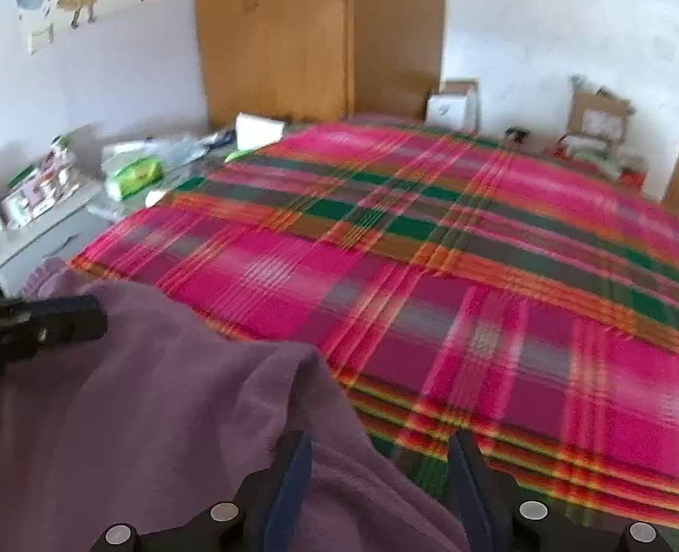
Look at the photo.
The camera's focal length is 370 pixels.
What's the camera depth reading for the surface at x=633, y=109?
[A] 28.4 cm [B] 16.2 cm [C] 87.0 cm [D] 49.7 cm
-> C
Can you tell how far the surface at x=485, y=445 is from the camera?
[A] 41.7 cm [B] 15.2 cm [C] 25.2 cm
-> B
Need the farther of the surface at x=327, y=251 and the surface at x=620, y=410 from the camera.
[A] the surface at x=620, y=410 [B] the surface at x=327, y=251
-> B
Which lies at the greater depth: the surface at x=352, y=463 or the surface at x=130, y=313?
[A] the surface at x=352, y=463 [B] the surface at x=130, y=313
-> B
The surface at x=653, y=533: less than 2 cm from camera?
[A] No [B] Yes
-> A
